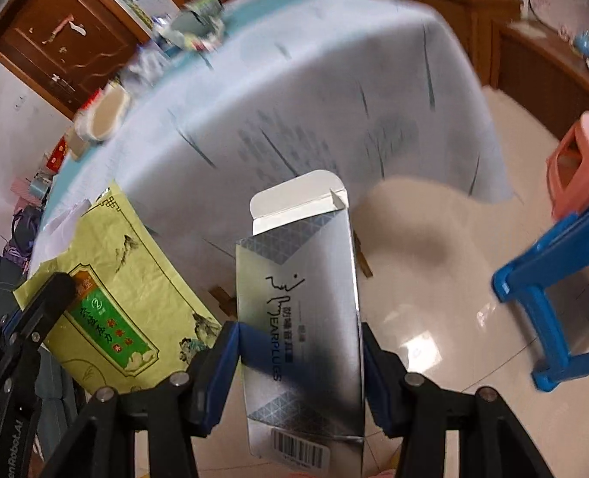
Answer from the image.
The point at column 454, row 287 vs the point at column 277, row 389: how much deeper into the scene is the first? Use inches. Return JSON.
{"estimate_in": 20.9}

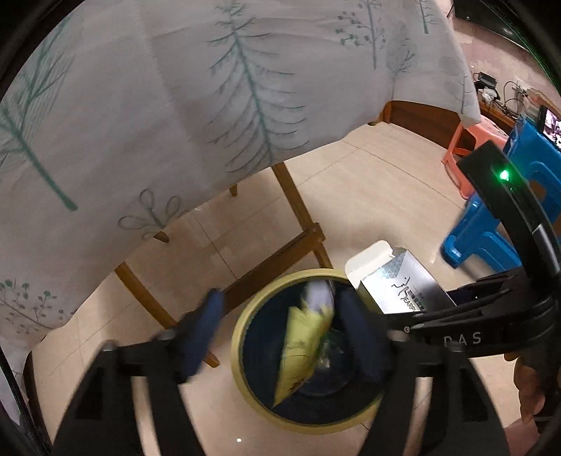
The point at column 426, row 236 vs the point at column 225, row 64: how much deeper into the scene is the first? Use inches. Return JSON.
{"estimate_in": 19.8}

